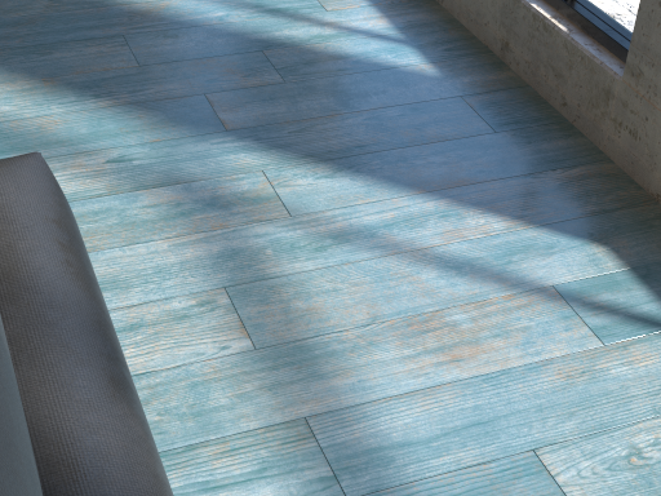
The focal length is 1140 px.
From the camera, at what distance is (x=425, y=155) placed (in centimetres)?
227

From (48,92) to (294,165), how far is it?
58 centimetres

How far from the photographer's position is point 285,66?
254 centimetres

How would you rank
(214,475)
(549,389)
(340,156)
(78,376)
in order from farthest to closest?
(340,156) > (549,389) > (214,475) > (78,376)

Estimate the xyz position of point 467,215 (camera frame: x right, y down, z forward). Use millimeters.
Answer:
(252, -61, 2107)

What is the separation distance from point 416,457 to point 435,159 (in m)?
0.80

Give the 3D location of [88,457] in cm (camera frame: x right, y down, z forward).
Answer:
(-22, 19, 107)

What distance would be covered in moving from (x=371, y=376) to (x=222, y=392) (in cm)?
23

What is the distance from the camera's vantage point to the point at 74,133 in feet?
7.40

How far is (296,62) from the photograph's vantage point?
256 centimetres

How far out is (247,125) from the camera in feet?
7.61

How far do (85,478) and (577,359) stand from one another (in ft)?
3.18

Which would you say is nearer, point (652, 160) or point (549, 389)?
point (549, 389)

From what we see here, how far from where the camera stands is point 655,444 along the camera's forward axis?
65.6 inches

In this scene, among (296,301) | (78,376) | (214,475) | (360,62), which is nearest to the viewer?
(78,376)

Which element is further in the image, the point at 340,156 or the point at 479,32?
the point at 479,32

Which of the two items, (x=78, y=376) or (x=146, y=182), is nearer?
(x=78, y=376)

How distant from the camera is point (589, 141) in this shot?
7.71 feet

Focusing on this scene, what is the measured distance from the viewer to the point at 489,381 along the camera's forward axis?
1751mm

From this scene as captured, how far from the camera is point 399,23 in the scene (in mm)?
2753

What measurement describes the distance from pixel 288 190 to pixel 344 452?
659 mm

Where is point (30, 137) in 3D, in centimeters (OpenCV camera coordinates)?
(-59, -22, 223)

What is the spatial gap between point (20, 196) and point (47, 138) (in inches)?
34.0
